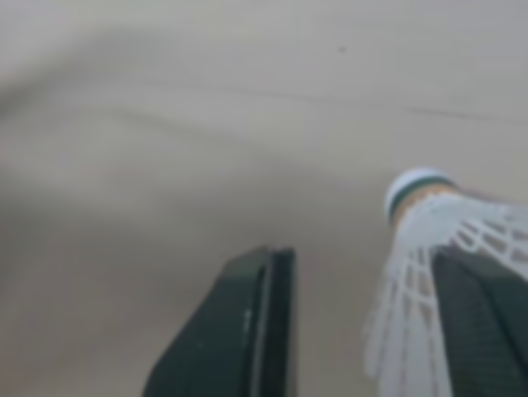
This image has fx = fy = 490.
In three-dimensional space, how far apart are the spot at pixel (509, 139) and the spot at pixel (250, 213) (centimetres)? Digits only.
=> 10.7
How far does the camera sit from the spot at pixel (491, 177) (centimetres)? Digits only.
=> 17.4
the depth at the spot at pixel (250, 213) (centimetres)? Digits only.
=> 19.9
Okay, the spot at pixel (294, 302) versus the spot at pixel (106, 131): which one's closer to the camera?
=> spot at pixel (294, 302)
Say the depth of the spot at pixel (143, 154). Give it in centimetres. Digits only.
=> 25.5
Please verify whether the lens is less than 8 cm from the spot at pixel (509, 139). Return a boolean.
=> false
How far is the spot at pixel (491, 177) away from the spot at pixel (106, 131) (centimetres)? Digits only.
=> 20.7
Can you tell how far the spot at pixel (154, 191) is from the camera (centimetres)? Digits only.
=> 22.9
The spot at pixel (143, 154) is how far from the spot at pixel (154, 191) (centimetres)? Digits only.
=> 3.4
